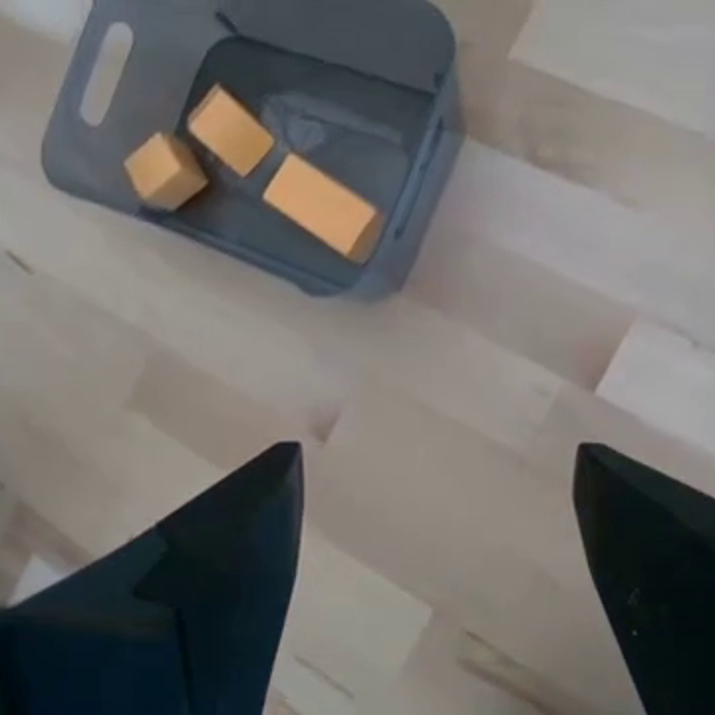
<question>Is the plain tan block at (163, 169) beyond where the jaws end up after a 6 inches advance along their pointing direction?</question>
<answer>Yes</answer>
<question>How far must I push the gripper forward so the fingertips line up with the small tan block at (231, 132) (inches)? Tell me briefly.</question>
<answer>Roughly 12 inches.</answer>
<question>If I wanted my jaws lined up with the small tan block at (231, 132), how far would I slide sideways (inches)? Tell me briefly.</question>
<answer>For the small tan block at (231, 132): 4 inches to the left.</answer>
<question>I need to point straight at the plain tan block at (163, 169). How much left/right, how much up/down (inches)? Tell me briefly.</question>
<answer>Go 5 inches to the left and 1 inch up.</answer>
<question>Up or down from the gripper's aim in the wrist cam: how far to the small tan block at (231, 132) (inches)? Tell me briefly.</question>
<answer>Jog 2 inches up.</answer>
